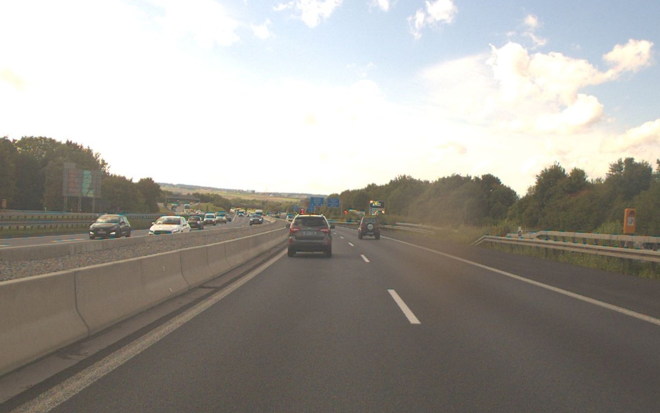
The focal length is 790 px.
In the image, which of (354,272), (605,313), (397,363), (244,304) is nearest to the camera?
(397,363)

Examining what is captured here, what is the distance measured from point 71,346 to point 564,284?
12.8 metres

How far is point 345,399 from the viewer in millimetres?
6812

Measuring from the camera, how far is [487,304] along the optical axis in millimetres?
14614

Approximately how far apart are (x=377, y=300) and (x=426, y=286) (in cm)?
374

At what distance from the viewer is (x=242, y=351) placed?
929 centimetres

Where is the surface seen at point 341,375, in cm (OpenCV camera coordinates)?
(12, 162, 791)

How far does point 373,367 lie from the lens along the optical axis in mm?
8285

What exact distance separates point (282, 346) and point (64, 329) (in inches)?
105

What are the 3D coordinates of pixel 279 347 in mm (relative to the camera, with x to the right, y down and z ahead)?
(-610, 1625, 9570)

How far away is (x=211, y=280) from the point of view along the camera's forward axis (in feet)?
66.4

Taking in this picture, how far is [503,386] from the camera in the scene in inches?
288

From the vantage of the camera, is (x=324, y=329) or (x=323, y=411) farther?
(x=324, y=329)

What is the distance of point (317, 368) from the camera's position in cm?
819

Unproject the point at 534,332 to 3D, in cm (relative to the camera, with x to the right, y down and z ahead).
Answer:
(283, 167, 1084)

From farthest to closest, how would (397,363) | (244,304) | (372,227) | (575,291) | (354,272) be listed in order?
1. (372,227)
2. (354,272)
3. (575,291)
4. (244,304)
5. (397,363)

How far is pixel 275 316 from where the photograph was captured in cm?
1271

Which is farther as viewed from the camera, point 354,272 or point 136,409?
point 354,272

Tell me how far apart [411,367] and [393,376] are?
556 mm

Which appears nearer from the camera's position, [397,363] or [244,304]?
[397,363]

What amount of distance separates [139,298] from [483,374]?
7.16 metres

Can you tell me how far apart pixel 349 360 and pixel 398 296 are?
748 centimetres

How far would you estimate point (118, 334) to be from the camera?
10786mm
